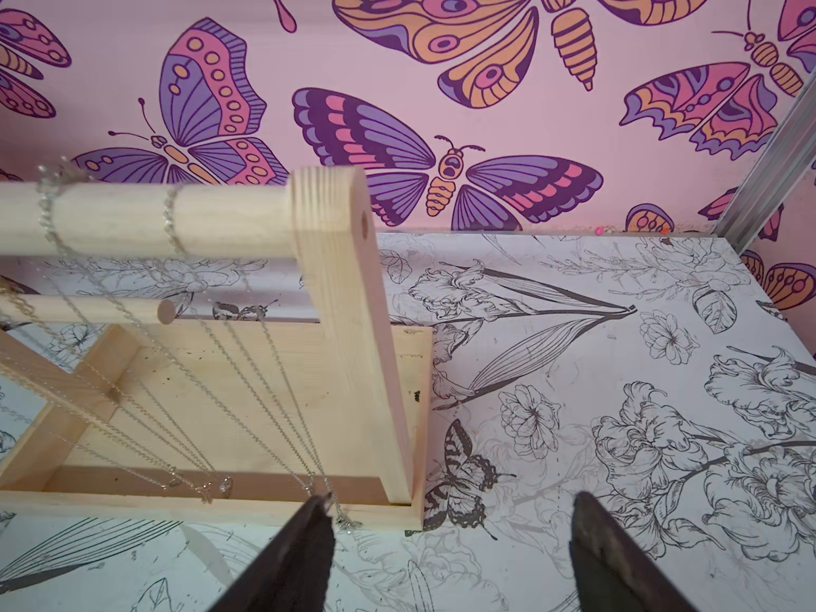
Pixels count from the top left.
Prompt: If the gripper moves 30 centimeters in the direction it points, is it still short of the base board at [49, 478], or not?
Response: No

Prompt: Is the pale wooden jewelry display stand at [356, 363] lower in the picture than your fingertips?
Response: No

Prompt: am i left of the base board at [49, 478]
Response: No

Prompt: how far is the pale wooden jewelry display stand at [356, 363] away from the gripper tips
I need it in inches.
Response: 2.1 inches

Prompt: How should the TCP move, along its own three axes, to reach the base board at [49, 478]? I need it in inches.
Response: Left: 12.6 inches, then down: 5.9 inches, then forward: 5.3 inches

